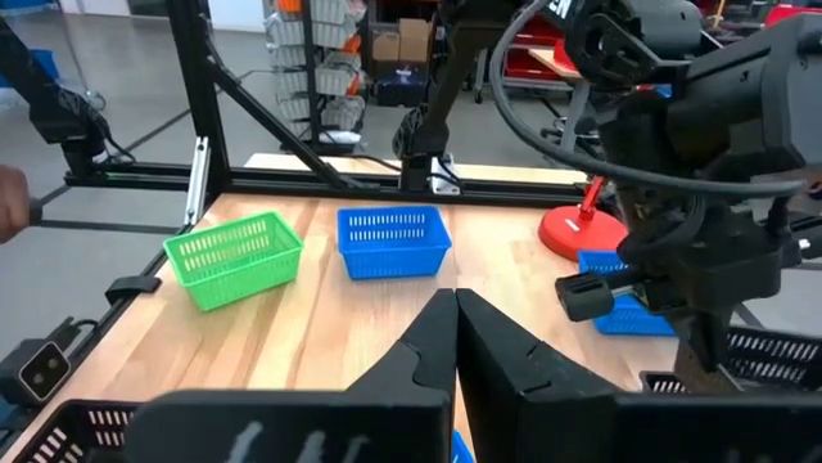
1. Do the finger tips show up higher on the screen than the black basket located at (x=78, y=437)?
Yes.
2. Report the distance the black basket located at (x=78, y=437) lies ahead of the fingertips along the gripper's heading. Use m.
0.169 m.
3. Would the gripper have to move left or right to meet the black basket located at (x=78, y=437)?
Left.
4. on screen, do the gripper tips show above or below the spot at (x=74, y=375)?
Above.
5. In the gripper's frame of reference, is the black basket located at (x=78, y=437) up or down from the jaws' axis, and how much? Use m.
Down: 0.228 m.
